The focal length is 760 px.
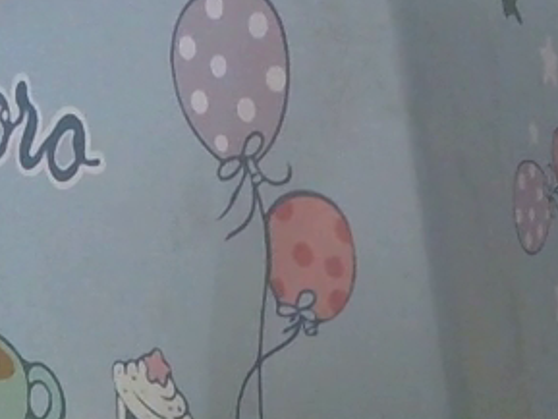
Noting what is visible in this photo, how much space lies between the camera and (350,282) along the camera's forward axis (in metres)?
0.072

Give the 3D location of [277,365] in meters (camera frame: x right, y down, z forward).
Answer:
(0.000, 0.017, 0.080)

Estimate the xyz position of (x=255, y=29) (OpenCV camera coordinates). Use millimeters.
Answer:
(-2, -17, 73)

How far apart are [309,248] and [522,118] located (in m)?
0.032

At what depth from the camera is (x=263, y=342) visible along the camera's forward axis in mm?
80

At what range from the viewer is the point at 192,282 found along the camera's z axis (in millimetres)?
85

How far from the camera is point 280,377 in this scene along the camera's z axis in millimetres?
79

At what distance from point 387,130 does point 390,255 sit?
0.037ft

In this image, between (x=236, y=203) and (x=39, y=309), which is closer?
(x=236, y=203)

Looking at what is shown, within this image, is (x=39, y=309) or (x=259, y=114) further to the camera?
(x=39, y=309)

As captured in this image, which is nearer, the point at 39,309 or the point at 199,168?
the point at 199,168

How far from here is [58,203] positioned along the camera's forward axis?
0.097m

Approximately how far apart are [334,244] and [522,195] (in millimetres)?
26

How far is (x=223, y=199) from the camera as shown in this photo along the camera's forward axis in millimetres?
80

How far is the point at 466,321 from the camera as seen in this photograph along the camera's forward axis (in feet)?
0.224

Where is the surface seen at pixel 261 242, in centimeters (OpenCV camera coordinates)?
(-0.2, 0.3, 7.7)

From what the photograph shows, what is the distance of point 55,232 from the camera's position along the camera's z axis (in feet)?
0.323

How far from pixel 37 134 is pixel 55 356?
30mm

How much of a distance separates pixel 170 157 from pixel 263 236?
0.014 metres

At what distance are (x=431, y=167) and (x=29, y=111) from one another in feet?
0.178

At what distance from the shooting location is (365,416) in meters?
0.073
